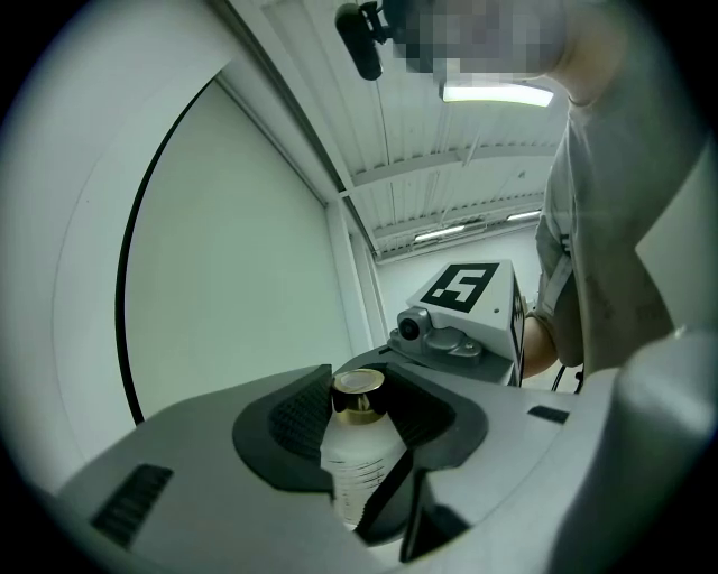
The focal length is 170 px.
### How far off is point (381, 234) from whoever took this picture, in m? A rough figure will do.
3.3

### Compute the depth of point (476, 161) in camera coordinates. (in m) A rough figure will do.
1.5

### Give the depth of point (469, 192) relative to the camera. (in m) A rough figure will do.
2.4

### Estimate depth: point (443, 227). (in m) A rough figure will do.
3.4

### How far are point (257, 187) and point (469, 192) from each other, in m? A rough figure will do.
3.2

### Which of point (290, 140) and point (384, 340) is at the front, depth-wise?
point (290, 140)

